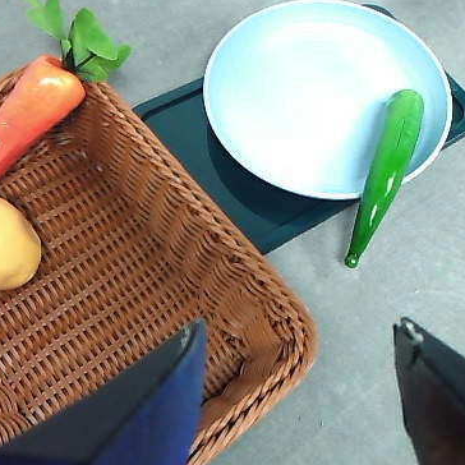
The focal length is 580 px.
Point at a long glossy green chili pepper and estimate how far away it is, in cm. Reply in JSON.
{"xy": [404, 106], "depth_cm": 45.6}
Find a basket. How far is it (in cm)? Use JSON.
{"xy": [143, 258], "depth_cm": 40.5}
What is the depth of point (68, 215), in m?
0.415
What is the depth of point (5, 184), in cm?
41.8
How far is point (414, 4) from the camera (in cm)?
55.2
